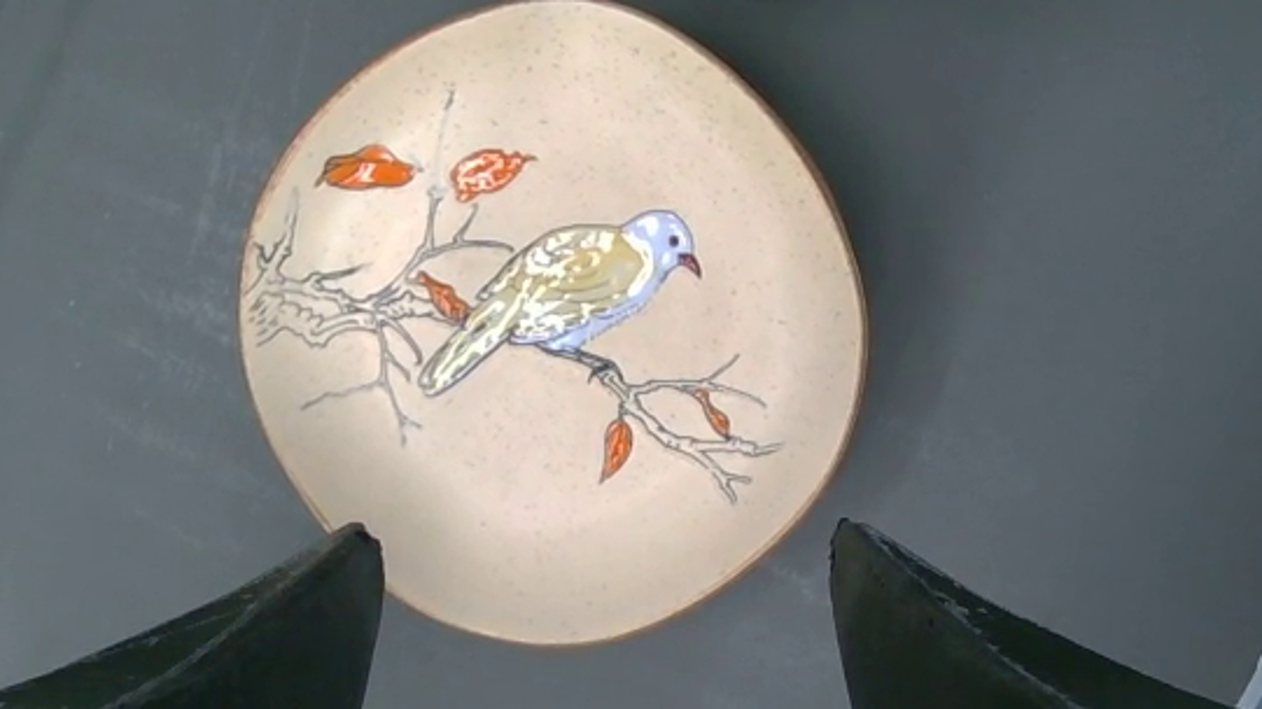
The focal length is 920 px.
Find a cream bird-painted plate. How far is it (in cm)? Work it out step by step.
Pixel: (558, 323)
Edges: (333, 97), (771, 546)
Size in the image = sqrt((771 - 333)^2 + (546 - 97)^2) = 627 px
Real size ≈ 19.8 cm
Depth = focal length * real size / size in the image = 920 * 19.8 / 627 = 29.1 cm
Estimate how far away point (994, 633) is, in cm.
9.9
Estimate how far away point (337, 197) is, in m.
0.303
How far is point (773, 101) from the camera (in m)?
0.301
